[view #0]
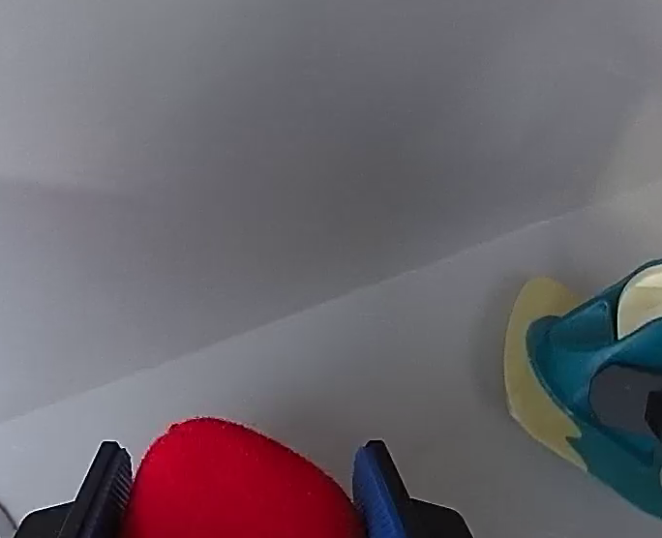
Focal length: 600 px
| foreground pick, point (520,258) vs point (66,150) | point (66,150) |
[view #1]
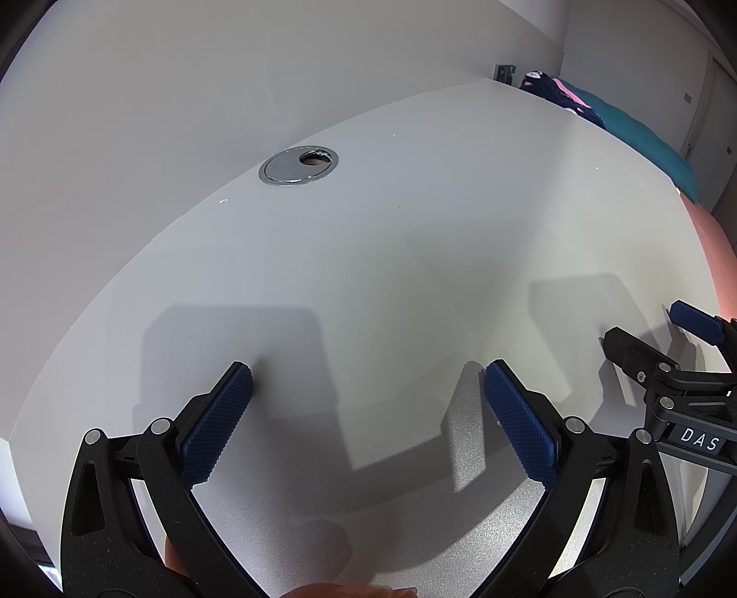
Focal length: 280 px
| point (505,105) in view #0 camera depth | 0.187 m |
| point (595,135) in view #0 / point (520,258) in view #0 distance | 0.068 m |
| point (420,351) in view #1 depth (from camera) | 0.121 m |
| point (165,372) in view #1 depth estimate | 0.110 m |
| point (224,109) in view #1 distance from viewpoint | 0.157 m |
